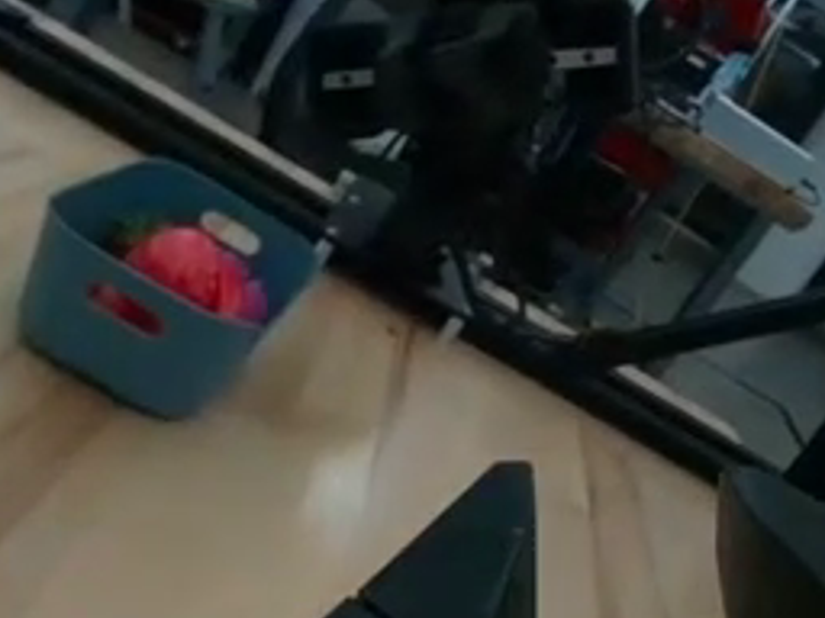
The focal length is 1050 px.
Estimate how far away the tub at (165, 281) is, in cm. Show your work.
Real size ≈ 9.7 cm
Edges: (45, 221), (257, 343)
Apparent size = √((257 − 45)² + (343 − 221)²) = 245 px
Distance = focal length × real size / apparent size = 1050 × 9.7 / 245 = 41.6 cm
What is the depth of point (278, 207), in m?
0.75
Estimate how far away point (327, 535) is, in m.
0.45
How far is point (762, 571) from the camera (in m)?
0.09
